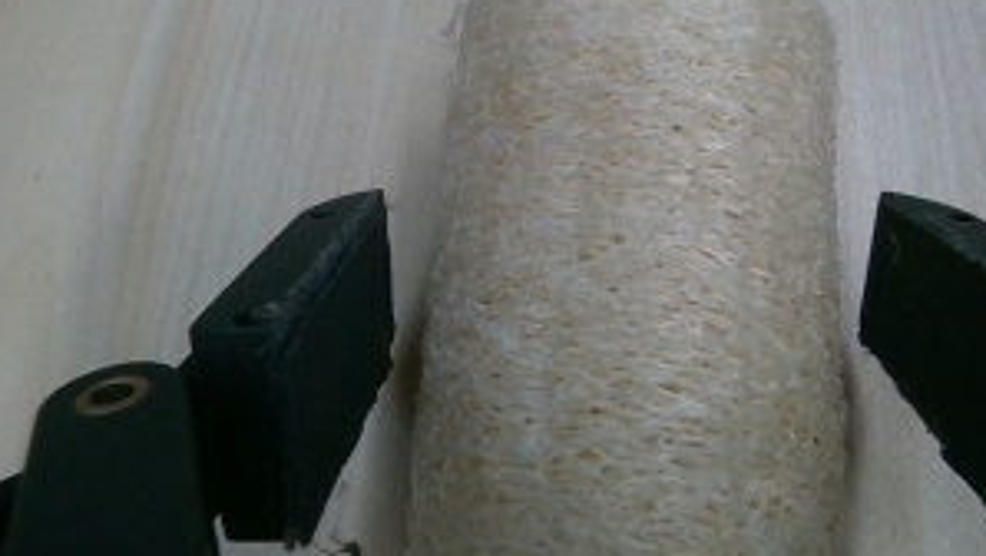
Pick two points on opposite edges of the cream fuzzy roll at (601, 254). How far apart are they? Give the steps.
Physical span ≈ 4.2 cm
Edges: (441, 254), (832, 254)
Span in pixels = 832 − 441 = 391 px
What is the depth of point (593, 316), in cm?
6.5
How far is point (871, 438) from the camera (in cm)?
10.7
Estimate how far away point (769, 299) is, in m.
0.069
